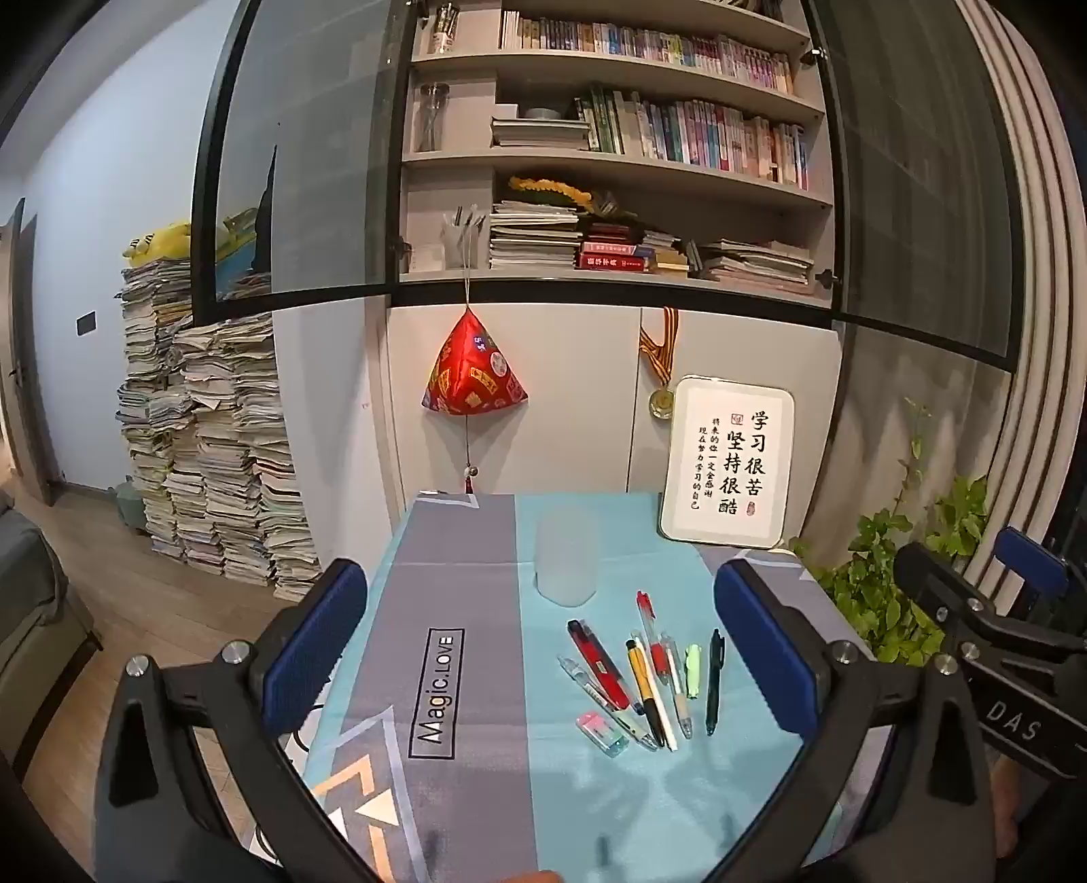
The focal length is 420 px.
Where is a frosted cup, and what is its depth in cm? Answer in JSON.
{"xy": [567, 556], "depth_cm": 43.4}
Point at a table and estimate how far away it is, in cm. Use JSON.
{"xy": [469, 611], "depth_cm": 44.3}
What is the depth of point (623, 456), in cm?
91.4
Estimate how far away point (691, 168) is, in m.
0.71
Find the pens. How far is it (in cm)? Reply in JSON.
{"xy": [646, 679], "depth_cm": 34.9}
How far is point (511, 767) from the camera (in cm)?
26.3
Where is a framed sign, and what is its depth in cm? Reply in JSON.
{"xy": [731, 468], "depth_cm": 56.7}
